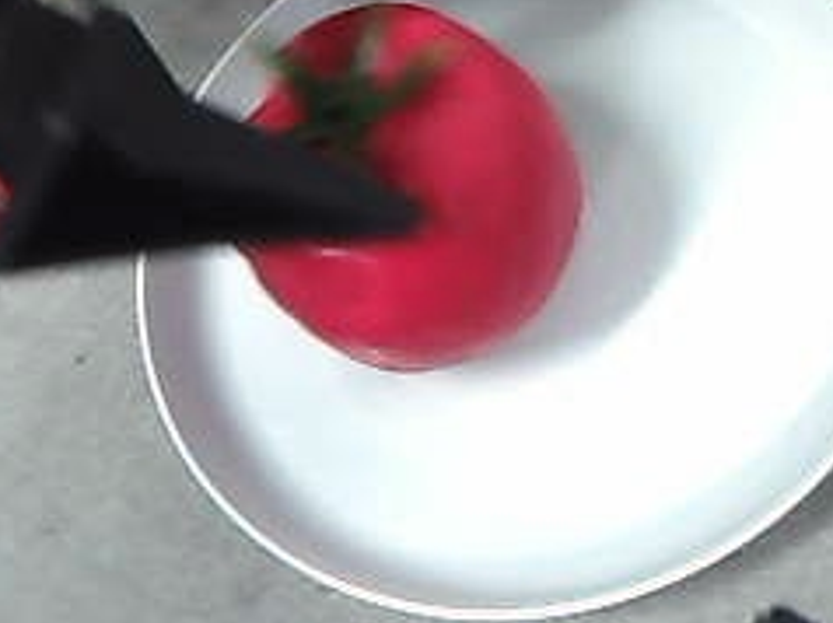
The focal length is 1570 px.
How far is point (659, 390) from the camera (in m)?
0.35
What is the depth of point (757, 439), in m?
0.34
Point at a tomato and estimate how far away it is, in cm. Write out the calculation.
Pixel: (467, 204)
Opposite edges: (401, 370), (430, 11)
Apparent size = sqrt((430 - 401)**2 + (370 - 11)**2) = 360 px
Actual size ~ 7.8 cm
Distance = focal length * actual size / apparent size = 1570 * 7.8 / 360 = 34.0 cm
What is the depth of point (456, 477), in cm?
36.3
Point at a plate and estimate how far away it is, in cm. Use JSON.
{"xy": [733, 327], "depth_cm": 35.3}
